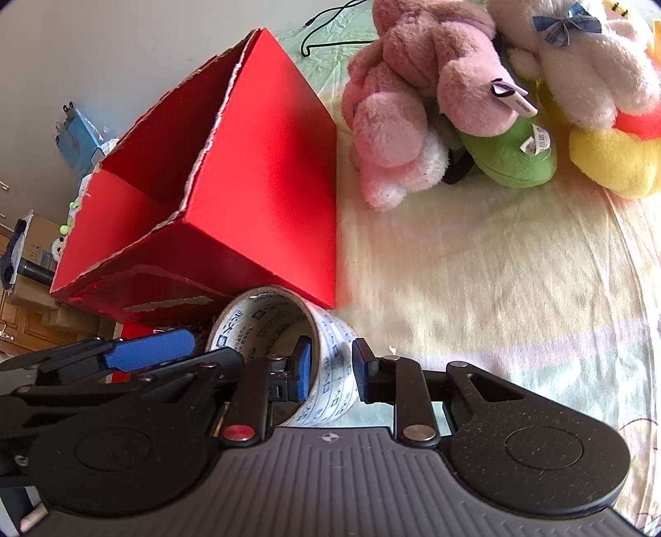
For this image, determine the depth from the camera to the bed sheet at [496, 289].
14.5 cm.
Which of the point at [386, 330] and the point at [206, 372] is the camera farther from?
The point at [386, 330].
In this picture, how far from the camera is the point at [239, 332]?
15.8 cm.
